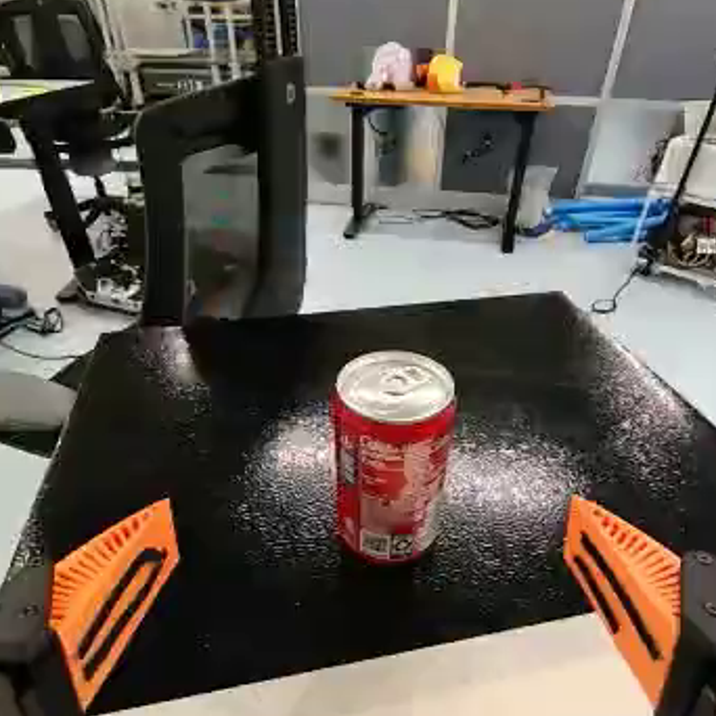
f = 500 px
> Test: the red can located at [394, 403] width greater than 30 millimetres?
Yes.
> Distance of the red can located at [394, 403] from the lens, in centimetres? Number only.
22.0
